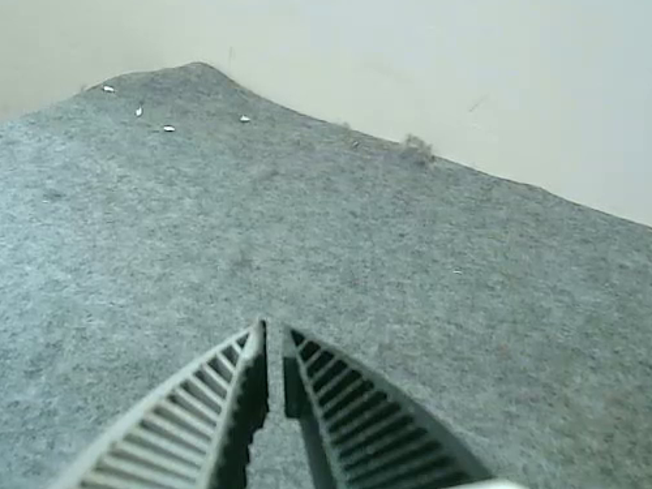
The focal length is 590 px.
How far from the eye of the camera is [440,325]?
38.6cm

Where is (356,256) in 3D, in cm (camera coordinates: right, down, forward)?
(2.2, 0.9, 42.8)

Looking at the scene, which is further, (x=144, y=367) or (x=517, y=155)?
(x=517, y=155)

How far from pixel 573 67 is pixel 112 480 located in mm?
447

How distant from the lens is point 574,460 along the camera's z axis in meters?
0.317

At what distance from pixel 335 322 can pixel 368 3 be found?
0.935ft

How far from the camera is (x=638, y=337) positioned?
40.0cm

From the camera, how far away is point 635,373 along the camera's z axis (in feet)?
1.221

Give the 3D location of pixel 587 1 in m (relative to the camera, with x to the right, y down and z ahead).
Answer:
(0.182, -0.169, 0.410)

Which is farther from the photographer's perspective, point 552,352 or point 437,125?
point 437,125

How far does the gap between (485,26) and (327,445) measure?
1.416ft

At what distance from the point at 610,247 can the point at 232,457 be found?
1.496 feet

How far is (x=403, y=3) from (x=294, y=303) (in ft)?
0.882

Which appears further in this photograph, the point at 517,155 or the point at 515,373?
the point at 517,155

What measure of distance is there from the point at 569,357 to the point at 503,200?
17.3 cm

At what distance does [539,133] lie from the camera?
498mm

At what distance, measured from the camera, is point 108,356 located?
32.8 centimetres

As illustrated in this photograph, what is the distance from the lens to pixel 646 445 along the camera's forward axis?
33.0 centimetres

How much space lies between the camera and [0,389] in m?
0.302

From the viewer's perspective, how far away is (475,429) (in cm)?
32.7

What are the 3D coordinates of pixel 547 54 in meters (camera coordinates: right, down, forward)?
(0.167, -0.144, 0.444)
